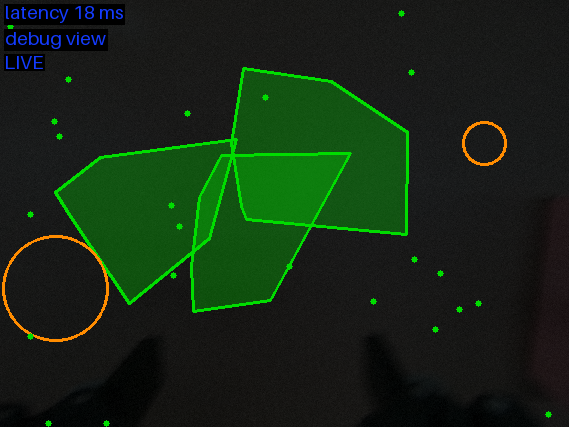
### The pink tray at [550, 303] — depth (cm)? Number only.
52.8

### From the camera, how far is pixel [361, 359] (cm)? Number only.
58.7

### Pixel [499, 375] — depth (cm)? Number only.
57.4

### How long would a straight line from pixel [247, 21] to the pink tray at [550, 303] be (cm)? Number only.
66.7

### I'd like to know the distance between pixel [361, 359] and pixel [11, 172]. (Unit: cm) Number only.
70.5

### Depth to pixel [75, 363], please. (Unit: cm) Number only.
62.1

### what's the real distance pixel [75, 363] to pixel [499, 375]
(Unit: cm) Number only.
74.5

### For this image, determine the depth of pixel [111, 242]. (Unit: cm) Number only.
60.9

